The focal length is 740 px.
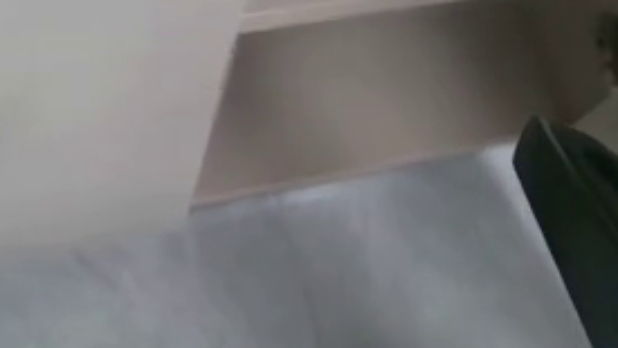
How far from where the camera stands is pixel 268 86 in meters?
0.648

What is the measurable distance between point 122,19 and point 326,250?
49.2cm

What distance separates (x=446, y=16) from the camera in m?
0.724

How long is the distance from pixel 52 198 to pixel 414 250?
42.5 centimetres

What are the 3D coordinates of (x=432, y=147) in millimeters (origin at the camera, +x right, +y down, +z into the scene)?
(106, -24, 675)

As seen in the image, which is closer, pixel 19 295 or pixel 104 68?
pixel 104 68

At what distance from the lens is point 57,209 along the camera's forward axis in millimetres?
481

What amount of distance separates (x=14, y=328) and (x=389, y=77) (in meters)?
0.413

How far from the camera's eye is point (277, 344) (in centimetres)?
70.7

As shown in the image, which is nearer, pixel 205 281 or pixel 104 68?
pixel 104 68

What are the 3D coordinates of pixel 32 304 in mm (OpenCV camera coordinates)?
(-257, 121, 652)

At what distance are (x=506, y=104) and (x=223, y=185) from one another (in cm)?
27.8

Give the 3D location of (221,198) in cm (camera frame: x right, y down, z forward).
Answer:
(-7.4, 2.1, 61.1)

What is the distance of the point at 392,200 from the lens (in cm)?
79.3

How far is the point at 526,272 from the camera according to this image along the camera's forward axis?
0.806 m

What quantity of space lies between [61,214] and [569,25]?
1.508 ft

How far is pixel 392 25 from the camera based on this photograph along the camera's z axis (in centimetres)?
70.7

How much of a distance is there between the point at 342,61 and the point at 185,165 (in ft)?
0.775

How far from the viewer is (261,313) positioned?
0.713 metres

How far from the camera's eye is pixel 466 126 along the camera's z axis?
0.690m
